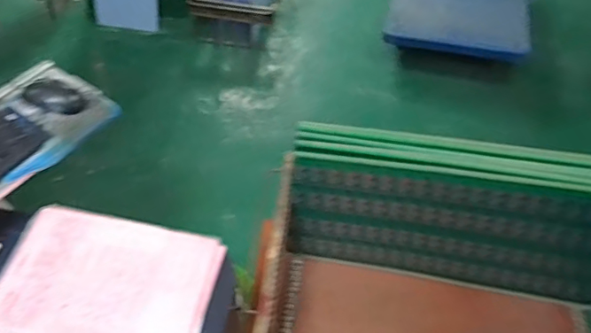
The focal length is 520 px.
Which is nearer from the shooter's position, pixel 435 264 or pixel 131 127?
pixel 435 264

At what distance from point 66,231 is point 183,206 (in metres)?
1.194

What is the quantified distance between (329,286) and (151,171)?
45.35 inches

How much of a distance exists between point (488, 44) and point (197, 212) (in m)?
1.533

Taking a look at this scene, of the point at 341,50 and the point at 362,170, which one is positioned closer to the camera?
the point at 362,170

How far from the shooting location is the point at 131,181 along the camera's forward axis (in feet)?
6.648

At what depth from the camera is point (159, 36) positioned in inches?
104.45

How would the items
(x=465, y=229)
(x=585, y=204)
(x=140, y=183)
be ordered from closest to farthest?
(x=585, y=204) → (x=465, y=229) → (x=140, y=183)

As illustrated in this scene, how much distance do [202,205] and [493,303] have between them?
45.00 inches

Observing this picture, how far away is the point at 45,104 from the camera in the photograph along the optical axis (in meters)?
0.842

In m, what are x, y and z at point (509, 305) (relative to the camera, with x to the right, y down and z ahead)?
(0.427, 0.286, 1.145)

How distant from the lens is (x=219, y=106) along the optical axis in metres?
2.346

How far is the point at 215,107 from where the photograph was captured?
7.655ft

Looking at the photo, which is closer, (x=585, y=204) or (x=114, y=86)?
(x=585, y=204)

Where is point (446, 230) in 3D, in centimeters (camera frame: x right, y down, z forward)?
(28.0, 12.4, 105.8)

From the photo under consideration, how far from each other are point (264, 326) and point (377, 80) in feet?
6.109

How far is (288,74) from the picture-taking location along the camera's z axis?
8.212ft

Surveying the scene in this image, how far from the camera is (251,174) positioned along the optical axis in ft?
6.654

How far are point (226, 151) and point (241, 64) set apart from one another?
632mm

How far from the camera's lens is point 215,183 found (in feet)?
6.663

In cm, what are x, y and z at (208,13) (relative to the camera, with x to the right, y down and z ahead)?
(-43.1, -74.2, 252.0)

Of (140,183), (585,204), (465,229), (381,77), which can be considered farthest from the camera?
(381,77)

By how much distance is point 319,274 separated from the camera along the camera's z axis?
115.5 centimetres
